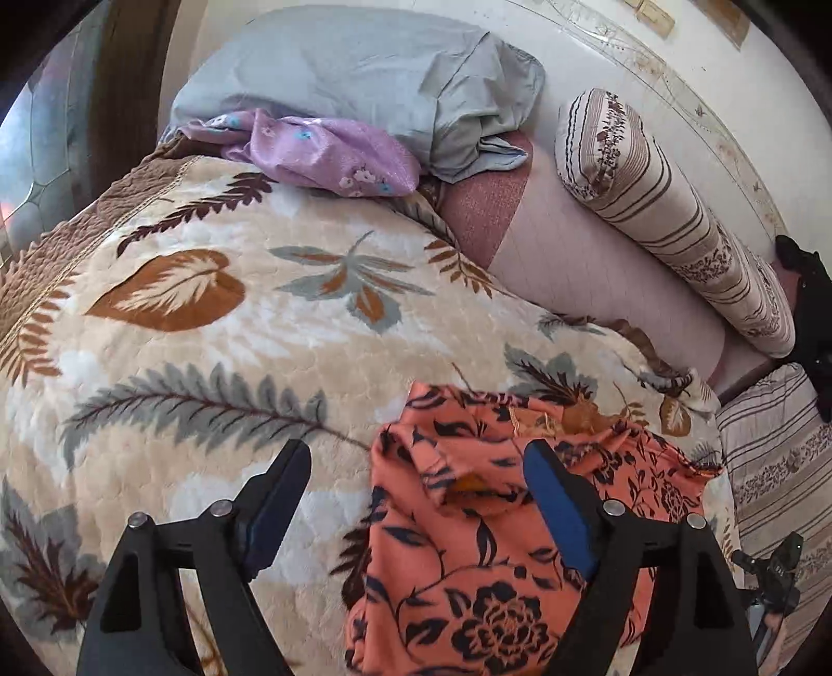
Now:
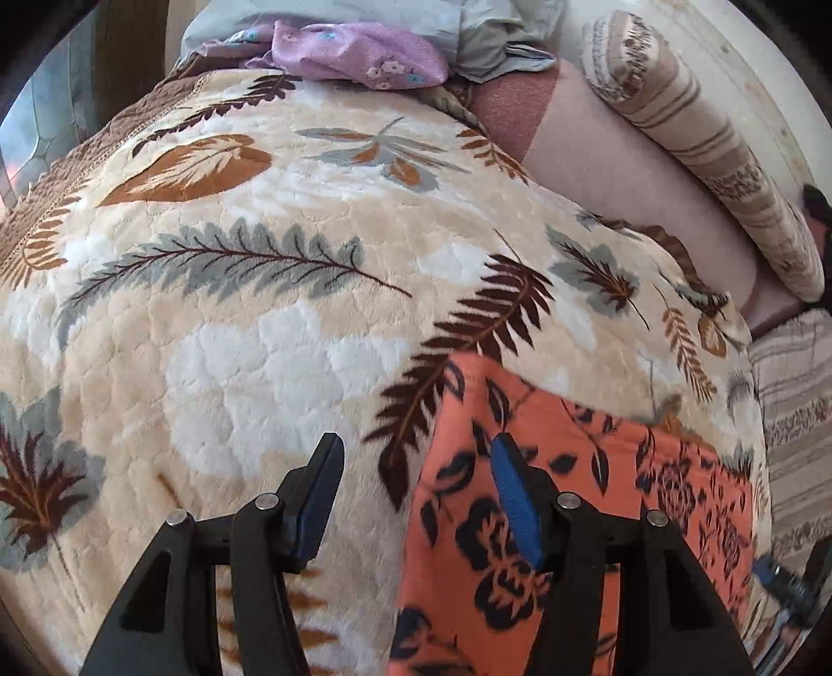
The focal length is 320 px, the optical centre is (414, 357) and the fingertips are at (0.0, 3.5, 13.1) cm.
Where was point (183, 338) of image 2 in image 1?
[180, 484]
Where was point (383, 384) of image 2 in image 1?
[345, 530]
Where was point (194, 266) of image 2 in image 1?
[181, 415]
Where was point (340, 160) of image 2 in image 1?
[309, 291]
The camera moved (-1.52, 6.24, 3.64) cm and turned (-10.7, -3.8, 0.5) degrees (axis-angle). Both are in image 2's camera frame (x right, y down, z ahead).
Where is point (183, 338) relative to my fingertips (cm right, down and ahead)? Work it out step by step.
Match in image 1: (180, 484)
Lens distortion: too large to triangulate
Depth by eye ≈ 13.7 cm
Right of the camera ≈ -12.3 cm
Down from the camera ≈ -1.0 cm
From the fingertips = (right, down, depth) - fingertips = (-12.3, -1.0, 13.7) - (0.0, 3.5, 13.1) = (-12.3, -4.5, 0.6) cm
Between the fingers? no
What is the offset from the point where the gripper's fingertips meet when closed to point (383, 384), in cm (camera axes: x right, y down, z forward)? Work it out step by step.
Match in image 1: (345, 530)
Lens distortion: too large to triangulate
Depth by eye ≈ 16.6 cm
Right of the camera = (x - centre x) × depth / focal length = (383 - 414) × 16.6 / 320 = -1.6 cm
Down from the camera = (y - centre y) × depth / focal length = (384 - 357) × 16.6 / 320 = 1.4 cm
From the fingertips = (right, down, depth) - fingertips = (-1.6, 1.4, 16.6) - (0.0, 3.5, 13.1) = (-1.6, -2.1, 3.5) cm
Between the fingers? no
